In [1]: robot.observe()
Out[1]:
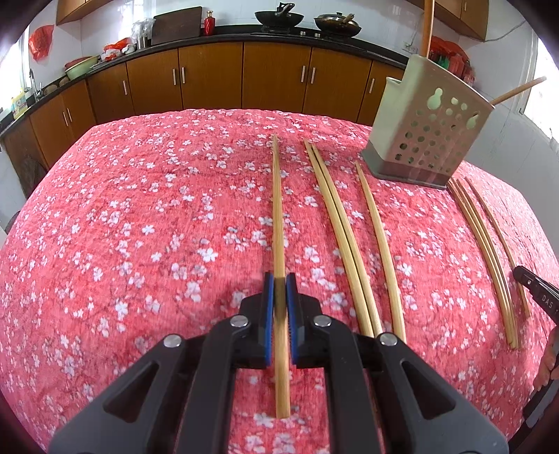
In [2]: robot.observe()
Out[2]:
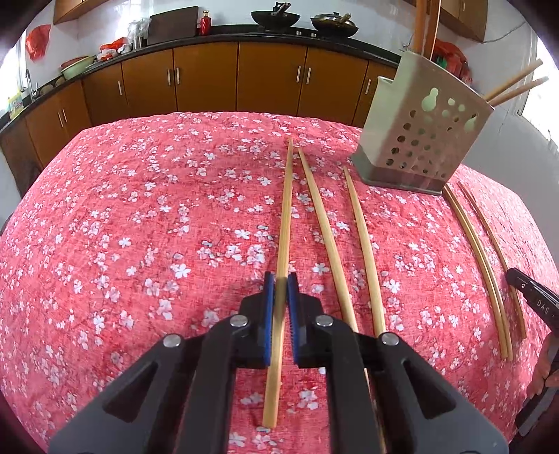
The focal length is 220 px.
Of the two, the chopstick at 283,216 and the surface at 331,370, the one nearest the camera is the surface at 331,370.
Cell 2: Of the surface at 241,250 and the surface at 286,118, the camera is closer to the surface at 241,250.
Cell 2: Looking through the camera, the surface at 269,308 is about 3.5 inches away.
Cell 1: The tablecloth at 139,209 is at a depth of 6.0 inches.
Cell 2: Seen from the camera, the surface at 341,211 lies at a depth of 6.8 inches.
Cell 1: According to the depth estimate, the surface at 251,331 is 2.9 inches from the camera.
